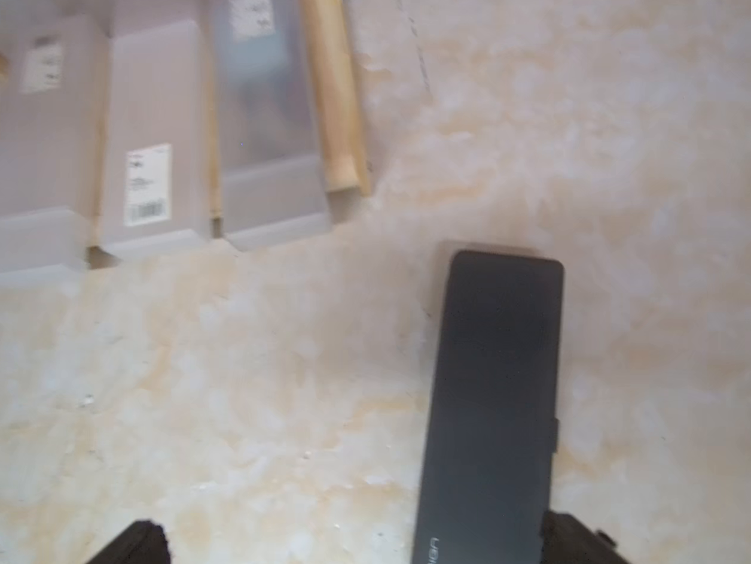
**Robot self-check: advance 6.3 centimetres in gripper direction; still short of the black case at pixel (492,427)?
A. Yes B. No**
A.

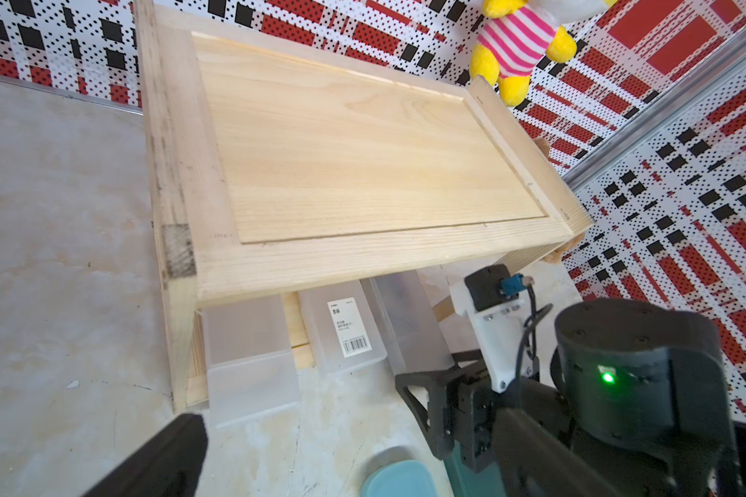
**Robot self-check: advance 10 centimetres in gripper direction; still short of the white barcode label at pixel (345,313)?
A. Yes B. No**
A.

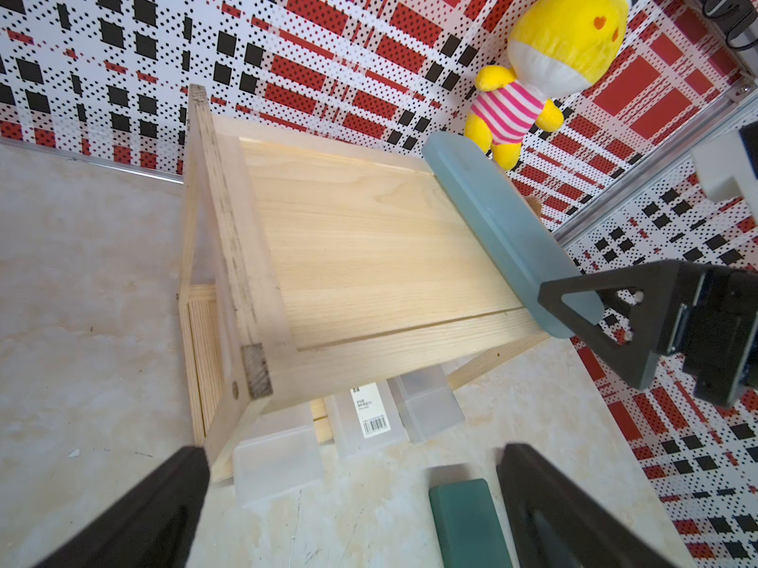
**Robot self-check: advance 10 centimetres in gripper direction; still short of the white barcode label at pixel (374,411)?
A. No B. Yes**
B.

